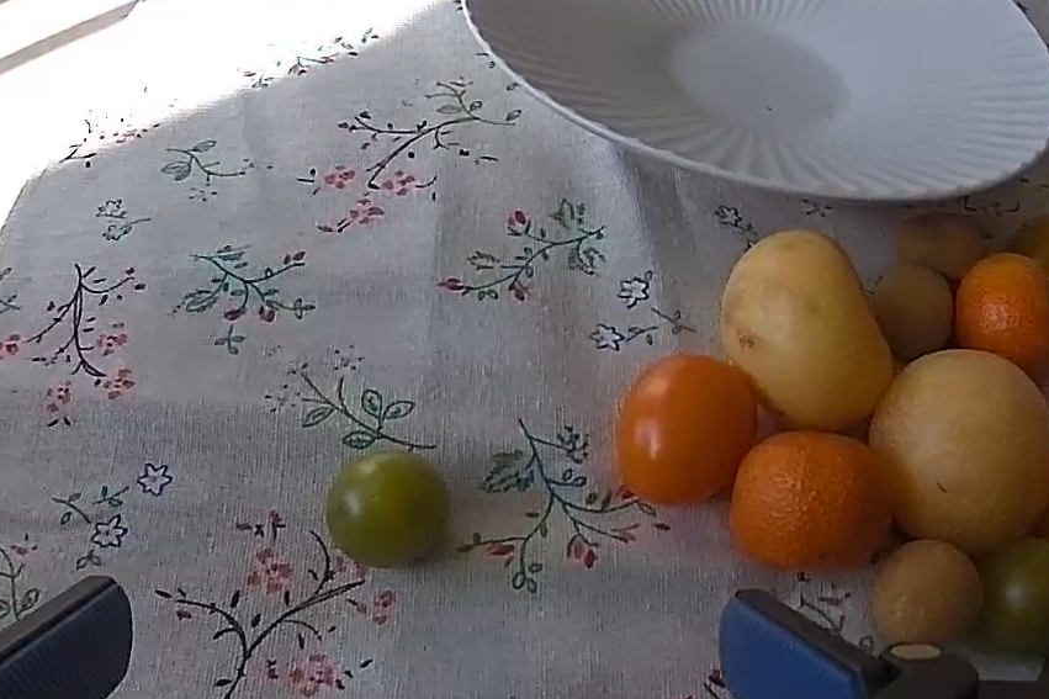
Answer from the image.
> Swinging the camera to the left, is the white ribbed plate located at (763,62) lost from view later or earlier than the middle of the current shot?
Earlier.
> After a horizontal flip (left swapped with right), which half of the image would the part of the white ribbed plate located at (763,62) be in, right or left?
Left.
